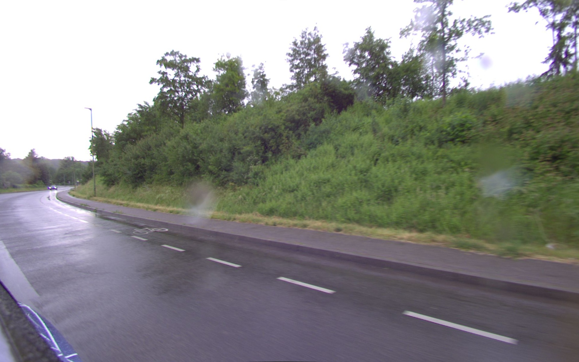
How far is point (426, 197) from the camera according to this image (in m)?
8.02

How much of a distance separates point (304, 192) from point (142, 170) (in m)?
16.8

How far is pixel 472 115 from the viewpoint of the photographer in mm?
10758

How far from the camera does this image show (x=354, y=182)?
10.3 m

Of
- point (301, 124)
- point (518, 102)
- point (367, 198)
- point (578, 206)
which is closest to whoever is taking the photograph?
point (578, 206)

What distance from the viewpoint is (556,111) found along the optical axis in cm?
888

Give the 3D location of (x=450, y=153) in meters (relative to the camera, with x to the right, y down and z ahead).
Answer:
(5.48, -0.86, 9.95)

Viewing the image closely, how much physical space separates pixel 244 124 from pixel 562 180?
13.8 meters

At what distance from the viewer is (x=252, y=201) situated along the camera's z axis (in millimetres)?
12503

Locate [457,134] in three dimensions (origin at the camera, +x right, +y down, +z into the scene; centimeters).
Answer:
(605, -153, 1057)

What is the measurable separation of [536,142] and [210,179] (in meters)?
13.0

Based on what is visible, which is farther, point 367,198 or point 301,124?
point 301,124

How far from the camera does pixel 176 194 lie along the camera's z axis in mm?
17907

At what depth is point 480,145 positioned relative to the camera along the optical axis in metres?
9.75

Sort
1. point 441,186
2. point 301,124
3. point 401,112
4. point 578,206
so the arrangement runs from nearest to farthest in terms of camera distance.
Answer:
point 578,206, point 441,186, point 401,112, point 301,124

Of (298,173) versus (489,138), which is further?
(298,173)

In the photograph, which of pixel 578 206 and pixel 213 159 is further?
pixel 213 159

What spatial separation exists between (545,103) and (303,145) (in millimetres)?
9492

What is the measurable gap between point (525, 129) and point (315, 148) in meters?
8.42

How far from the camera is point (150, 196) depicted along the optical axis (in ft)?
65.4

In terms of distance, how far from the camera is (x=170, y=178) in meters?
20.2

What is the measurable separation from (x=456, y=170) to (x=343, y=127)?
7.09 meters

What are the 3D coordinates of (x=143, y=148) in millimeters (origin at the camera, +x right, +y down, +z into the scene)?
(-11307, -2472, 24050)
